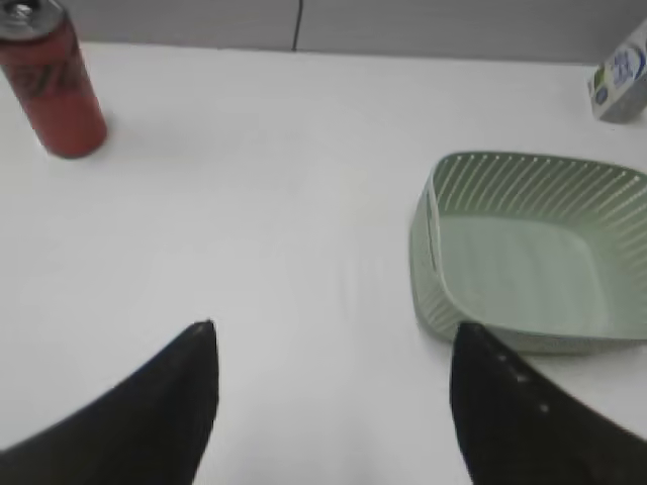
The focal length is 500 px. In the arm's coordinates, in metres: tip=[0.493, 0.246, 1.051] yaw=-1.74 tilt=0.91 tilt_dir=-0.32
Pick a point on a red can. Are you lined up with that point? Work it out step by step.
Red can: pixel (54, 85)
Spot straight below the gripper: (248, 464)
Gap right in the picture ≈ -0.189 m
Gap up in the picture ≈ 0.272 m
Picture right, in the arm's axes = (cos(yaw), sin(yaw)) = (cos(-1.74), sin(-1.74)) = (-0.168, -0.986)
Picture up, in the arm's axes = (-sin(yaw), cos(yaw)) = (0.986, -0.168)
Move = gap right * picture right + gap up * picture up = -0.189 * (-0.168, -0.986) + 0.272 * (0.986, -0.168) = (0.300, 0.141) m
New position = tip + move = (0.493, 0.246) + (0.300, 0.141) = (0.793, 0.387) m
Length of the move = sqrt(0.300^2 + 0.141^2) = 0.331 m
Lined up (within 0.02 m)? 0.331 >= 0.02, so no
